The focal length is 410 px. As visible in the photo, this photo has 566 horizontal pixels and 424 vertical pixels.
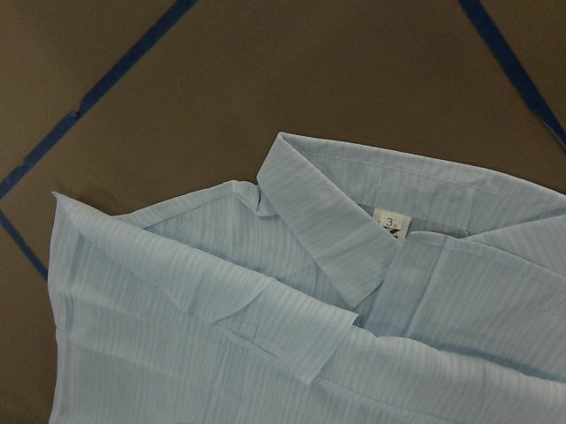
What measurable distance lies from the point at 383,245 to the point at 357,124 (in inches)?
3.41

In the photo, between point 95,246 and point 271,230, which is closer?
point 271,230

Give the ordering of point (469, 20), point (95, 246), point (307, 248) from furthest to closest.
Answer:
point (95, 246) → point (307, 248) → point (469, 20)

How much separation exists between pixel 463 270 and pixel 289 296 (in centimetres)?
12.4

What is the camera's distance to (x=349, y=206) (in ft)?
0.945

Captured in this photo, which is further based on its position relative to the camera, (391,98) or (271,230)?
(271,230)

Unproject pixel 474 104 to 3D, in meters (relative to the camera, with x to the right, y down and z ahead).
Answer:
(0.119, -0.067, 0.256)

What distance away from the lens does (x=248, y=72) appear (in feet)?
0.922

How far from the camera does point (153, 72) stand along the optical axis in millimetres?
294

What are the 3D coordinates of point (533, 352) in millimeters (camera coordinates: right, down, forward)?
(175, 100, 286)

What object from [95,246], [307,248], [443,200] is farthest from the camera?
[95,246]

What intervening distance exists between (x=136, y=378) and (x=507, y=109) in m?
0.361

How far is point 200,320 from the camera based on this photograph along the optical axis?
0.333m

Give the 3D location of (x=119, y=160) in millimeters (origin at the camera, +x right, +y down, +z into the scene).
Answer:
(-127, -39, 316)

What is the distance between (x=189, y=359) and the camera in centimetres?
34.5

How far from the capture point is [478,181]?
0.266 metres

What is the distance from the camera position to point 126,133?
309 millimetres

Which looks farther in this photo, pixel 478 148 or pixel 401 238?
pixel 401 238

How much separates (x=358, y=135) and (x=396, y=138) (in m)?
0.025

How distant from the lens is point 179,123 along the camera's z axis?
0.299m

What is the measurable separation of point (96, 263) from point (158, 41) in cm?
18.6

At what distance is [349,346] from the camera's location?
0.307 meters

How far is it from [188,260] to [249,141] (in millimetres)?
105
